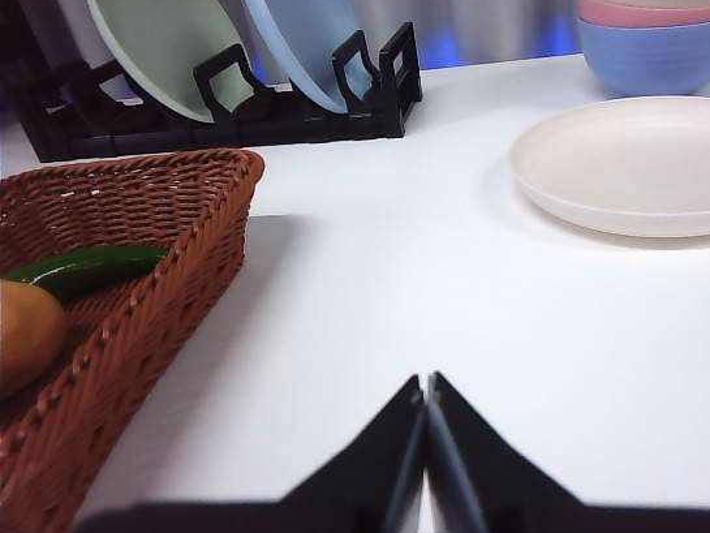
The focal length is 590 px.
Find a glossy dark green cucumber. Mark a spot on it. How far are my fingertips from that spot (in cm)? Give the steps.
Where the fingertips would meet: pixel (431, 416), depth ≈ 12.3 cm
Glossy dark green cucumber: pixel (85, 269), depth ≈ 35.9 cm
Forward = object depth - fingertip depth = 35.9 - 12.3 = 23.6 cm
Right of the fingertips ≈ -20.9 cm
Down from the fingertips ≈ -3.4 cm
Distance = sqrt(forward^2 + right^2 + down^2) = sqrt(23.6^2 + (-20.9)^2 + (-3.4)^2) = 31.7 cm
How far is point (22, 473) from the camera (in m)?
0.19
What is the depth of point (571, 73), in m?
0.69
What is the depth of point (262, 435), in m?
0.27
